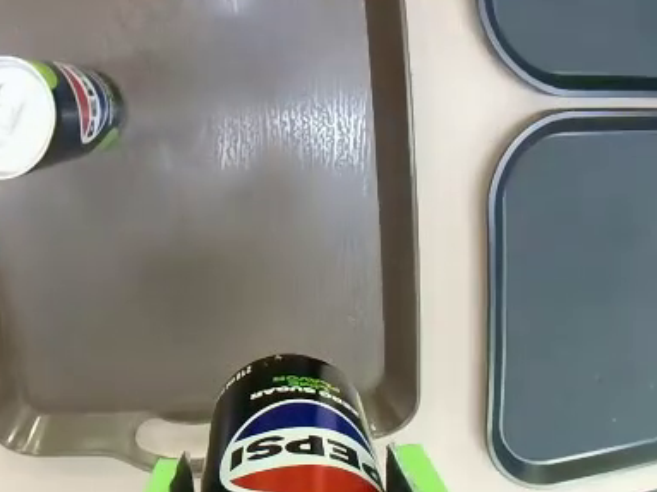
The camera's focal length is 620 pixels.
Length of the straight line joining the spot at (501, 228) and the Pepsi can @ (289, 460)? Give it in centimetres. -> 27.7 centimetres.
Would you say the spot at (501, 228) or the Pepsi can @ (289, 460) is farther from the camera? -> The spot at (501, 228).
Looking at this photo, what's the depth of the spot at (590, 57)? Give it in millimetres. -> 360 millimetres.
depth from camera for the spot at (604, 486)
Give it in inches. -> 17.1 inches.
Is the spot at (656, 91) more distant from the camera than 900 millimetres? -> No.
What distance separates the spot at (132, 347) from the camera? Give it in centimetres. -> 37.6 centimetres.
